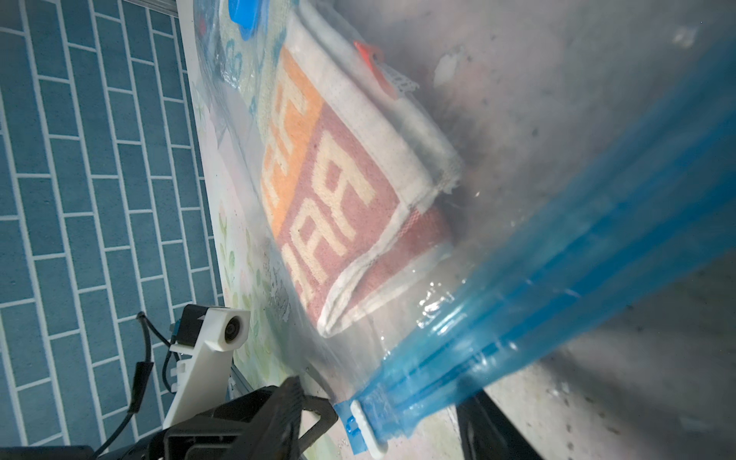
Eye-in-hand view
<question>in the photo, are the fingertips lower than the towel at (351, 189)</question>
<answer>yes</answer>
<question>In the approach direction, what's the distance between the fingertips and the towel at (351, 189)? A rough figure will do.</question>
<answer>0.05 m</answer>
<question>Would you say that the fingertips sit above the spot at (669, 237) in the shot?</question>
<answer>no</answer>
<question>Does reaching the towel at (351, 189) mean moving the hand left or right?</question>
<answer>left</answer>
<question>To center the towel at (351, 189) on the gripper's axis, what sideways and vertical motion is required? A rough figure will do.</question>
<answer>0.01 m to the left, 0.05 m up</answer>
